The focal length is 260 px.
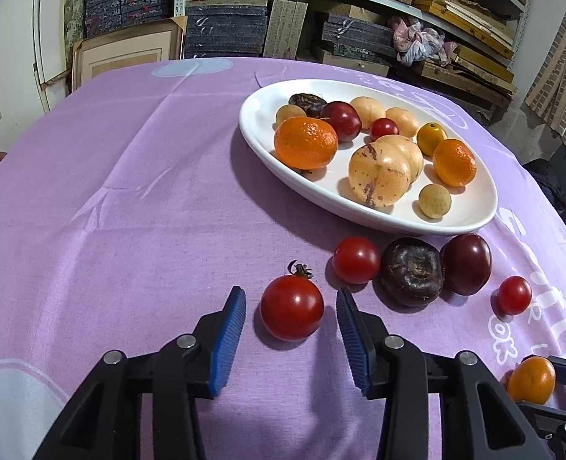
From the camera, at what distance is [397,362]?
65 mm

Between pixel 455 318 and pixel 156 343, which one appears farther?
pixel 455 318

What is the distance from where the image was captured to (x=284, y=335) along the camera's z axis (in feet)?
0.36

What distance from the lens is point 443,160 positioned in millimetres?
199

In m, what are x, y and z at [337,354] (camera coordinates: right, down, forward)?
(0.027, 0.064, 0.118)

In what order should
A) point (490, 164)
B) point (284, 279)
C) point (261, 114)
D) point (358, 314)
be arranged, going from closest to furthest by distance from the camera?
1. point (358, 314)
2. point (284, 279)
3. point (261, 114)
4. point (490, 164)

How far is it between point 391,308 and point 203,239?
4.81 inches

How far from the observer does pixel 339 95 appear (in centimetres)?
28.9

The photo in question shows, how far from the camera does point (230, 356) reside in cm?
8.9

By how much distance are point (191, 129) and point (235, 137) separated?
0.05 meters

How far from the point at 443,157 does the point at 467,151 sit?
2.8 centimetres

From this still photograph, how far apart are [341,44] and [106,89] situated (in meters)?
1.08

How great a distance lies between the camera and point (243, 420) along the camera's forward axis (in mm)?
92

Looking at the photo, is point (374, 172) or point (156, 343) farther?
point (374, 172)

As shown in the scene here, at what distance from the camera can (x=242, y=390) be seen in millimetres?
102

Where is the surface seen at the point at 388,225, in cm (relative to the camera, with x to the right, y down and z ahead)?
(5.9, -0.2, 13.5)

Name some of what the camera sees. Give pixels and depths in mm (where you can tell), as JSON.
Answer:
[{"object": "stemmed red tomato", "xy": [291, 306], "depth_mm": 107}, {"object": "dark red plum", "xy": [467, 262], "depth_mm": 125}, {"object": "dark brown fruit", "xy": [412, 271], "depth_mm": 132}, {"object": "purple cloth", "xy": [124, 193], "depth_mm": 172}, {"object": "orange fruit", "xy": [530, 379]}, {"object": "small tomato", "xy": [513, 295]}]

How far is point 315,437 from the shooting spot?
8.9 cm
